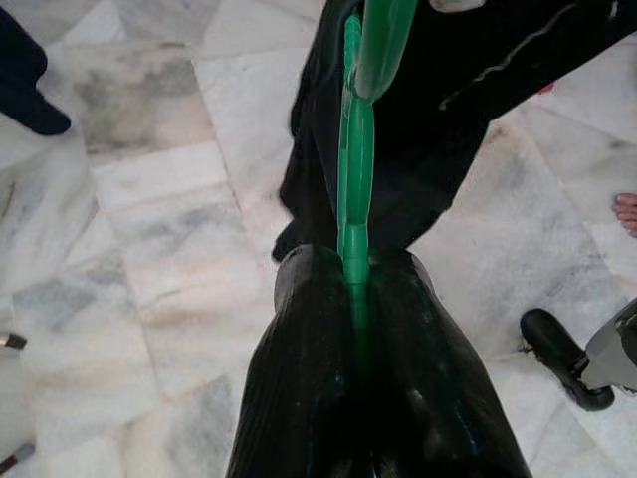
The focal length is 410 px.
Operator: Along the viewing direction, how far away is the point at (104, 391)?
A. 81.1 centimetres B. 851.9 centimetres C. 177.6 centimetres D. 388.9 centimetres
Robot: A. 81.1 centimetres
Operator: What's the depth to the point at (37, 332)?
A. 85.6 centimetres B. 60.5 centimetres
Robot: A. 85.6 centimetres
Operator: Estimate depth: the point at (250, 187).
A. 89.0 centimetres B. 409.3 centimetres C. 190.9 centimetres
Robot: A. 89.0 centimetres
Operator: Which lies at a shorter distance from the camera: the point at (359, 73) or the point at (47, 405)?
A. the point at (47, 405) B. the point at (359, 73)
Robot: B. the point at (359, 73)
Operator: I'd like the distance from the camera to the point at (527, 433).
A. 48.5 centimetres B. 72.2 centimetres
Robot: B. 72.2 centimetres
